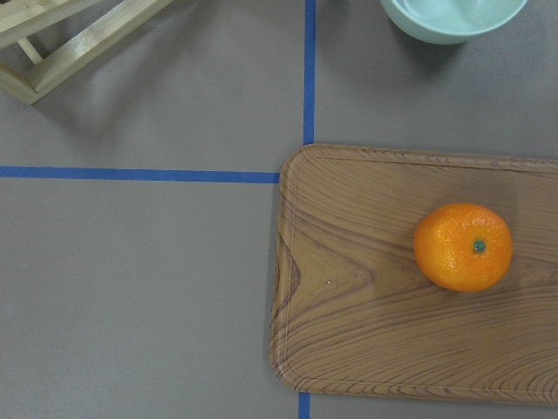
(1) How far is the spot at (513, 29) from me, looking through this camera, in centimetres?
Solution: 38.7
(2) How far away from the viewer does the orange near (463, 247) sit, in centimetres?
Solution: 30.7
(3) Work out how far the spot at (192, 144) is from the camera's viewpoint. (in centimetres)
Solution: 37.2
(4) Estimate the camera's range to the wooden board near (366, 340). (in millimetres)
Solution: 350
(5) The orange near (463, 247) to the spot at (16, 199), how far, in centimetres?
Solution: 38.3
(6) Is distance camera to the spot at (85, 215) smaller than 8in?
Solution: No.
